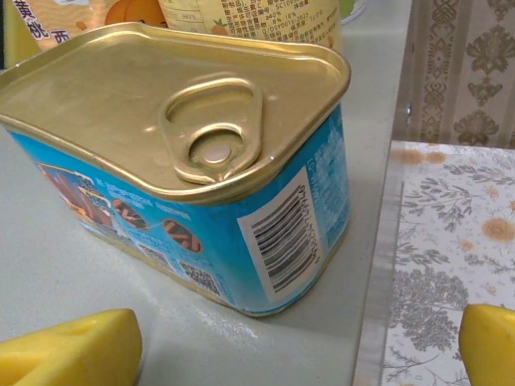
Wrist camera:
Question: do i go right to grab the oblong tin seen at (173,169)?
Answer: Nope

